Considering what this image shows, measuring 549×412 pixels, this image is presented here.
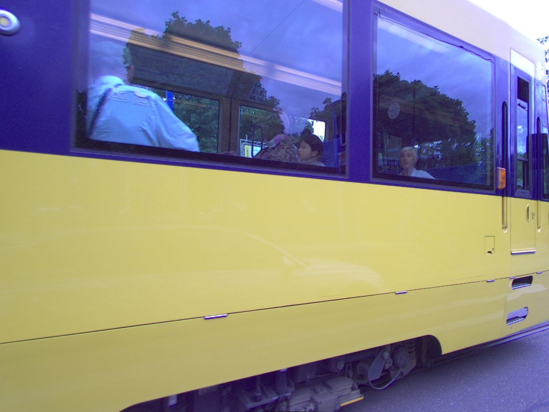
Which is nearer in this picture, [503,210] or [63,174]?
[63,174]

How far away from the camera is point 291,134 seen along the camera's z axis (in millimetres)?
2404

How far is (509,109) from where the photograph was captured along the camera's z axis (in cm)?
311

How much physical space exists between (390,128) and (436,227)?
0.83m

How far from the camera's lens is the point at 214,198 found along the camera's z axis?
69.2 inches

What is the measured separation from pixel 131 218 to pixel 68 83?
57 centimetres

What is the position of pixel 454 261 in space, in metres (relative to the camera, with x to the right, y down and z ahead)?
(1.43, 0.43, 2.62)

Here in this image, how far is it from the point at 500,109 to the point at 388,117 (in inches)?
62.3

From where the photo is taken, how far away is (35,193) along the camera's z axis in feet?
4.10

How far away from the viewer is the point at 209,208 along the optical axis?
68.6 inches

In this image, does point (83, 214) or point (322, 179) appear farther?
point (322, 179)

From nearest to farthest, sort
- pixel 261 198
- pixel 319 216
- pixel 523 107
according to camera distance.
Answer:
pixel 261 198, pixel 319 216, pixel 523 107

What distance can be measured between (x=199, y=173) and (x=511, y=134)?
3008 mm

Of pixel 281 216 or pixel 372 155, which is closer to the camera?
pixel 281 216

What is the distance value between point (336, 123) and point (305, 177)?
401 millimetres

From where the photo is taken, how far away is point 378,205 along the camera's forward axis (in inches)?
89.8

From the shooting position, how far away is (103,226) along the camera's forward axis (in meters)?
1.37

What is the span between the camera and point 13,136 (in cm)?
129

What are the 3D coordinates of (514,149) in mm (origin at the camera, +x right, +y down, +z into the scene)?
(2216, -502, 3014)

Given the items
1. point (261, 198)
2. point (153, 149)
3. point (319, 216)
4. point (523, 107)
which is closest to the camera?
point (153, 149)

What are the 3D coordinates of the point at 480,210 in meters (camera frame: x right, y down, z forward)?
(1.77, 0.04, 2.81)

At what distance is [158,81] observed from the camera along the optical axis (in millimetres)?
1528

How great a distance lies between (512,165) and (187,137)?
124 inches
